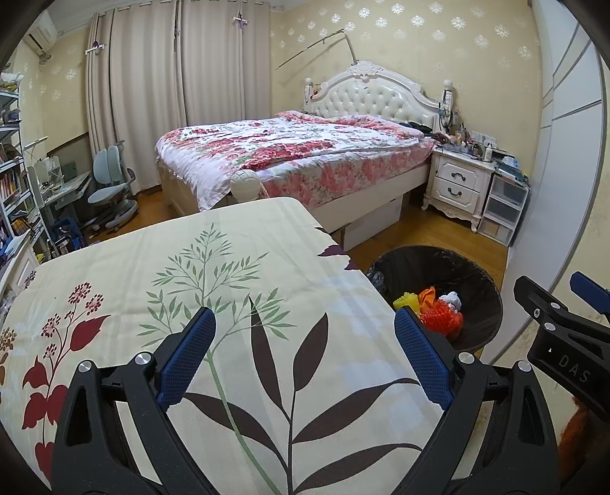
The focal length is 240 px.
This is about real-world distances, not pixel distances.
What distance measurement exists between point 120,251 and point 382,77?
258.6cm

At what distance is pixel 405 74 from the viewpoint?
1735 millimetres

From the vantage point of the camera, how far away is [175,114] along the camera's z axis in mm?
2156

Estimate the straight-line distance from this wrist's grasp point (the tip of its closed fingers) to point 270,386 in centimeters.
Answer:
10.4

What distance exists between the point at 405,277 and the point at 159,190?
2.916 meters

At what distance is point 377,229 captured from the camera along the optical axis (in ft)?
4.989

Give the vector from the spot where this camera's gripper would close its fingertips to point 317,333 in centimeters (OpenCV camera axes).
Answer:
(1.2, 5.4, 9.7)

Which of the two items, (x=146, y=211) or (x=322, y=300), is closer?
(x=322, y=300)

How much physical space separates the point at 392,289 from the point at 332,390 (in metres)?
0.302

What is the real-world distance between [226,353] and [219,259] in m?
0.158

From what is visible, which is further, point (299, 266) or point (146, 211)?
point (146, 211)

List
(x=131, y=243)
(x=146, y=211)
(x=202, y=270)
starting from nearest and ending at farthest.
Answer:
(x=202, y=270), (x=131, y=243), (x=146, y=211)

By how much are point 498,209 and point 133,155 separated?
365.4cm

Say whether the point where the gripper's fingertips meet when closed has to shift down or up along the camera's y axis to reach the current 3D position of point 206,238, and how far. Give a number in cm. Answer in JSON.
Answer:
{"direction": "up", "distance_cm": 4.7}

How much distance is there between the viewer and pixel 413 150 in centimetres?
135.2

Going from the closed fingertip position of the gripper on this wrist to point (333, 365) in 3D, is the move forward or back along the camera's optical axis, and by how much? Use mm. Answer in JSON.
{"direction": "forward", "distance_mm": 67}

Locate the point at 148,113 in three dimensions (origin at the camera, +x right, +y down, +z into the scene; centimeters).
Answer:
(-181.1, -152.2, 192.7)

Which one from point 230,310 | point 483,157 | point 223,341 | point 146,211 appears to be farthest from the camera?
point 146,211

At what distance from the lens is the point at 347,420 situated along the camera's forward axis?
0.495 ft

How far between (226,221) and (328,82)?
2.784 metres

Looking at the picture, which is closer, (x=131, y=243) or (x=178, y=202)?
(x=131, y=243)

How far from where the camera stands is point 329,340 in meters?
0.220

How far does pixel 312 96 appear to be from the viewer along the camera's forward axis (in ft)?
8.682

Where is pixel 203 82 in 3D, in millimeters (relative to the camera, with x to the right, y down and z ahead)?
(-1263, -2030, 2185)

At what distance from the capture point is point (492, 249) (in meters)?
1.370

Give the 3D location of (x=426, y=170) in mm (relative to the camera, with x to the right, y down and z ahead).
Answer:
(968, -609, 1657)

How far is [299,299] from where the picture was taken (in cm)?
26.5
